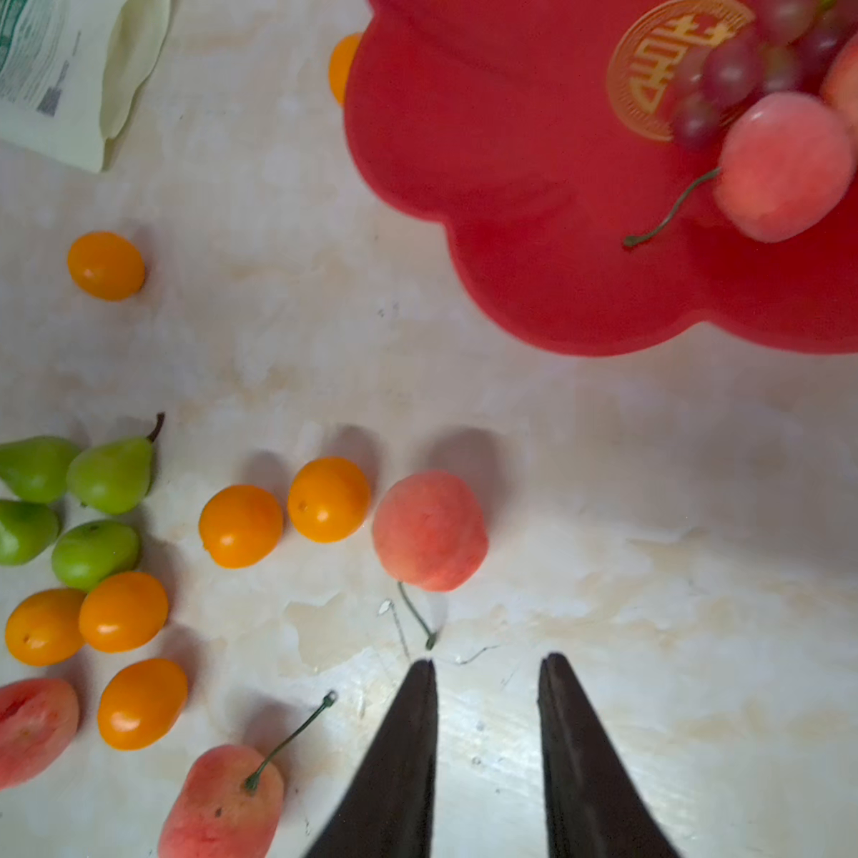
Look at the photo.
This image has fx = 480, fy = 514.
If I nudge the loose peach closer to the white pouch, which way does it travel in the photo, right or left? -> left
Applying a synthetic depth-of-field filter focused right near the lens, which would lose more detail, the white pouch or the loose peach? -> the white pouch
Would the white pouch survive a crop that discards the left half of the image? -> no
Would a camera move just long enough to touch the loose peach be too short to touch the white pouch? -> yes
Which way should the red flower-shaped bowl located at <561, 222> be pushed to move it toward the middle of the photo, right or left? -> left
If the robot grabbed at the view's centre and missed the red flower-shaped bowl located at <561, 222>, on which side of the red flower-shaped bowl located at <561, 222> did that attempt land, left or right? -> left
